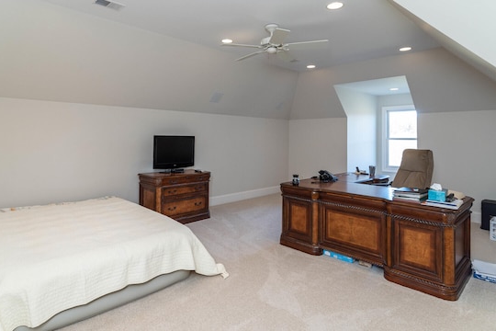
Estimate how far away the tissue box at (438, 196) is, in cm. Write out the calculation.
Edges: (427, 195), (446, 195)
True size across the view ≈ 17.6 cm
Size in the image = 446 - 427 = 19 px
Focal length ≈ 300 px
Distance = focal length × true size / size in the image = 300 × 17.6 / 19 = 277.9 cm
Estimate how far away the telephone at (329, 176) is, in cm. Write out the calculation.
Edges: (318, 178), (337, 178)
True size across the view ≈ 26.0 cm
Size in the image = 337 - 318 = 19 px
Distance = focal length × true size / size in the image = 300 × 26.0 / 19 = 410.5 cm
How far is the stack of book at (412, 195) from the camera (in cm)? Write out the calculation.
Edges: (392, 193), (427, 195)
True size across the view ≈ 33.7 cm
Size in the image = √((427 - 392)² + (195 - 193)²) = 35 px
Distance = focal length × true size / size in the image = 300 × 33.7 / 35 = 288.9 cm
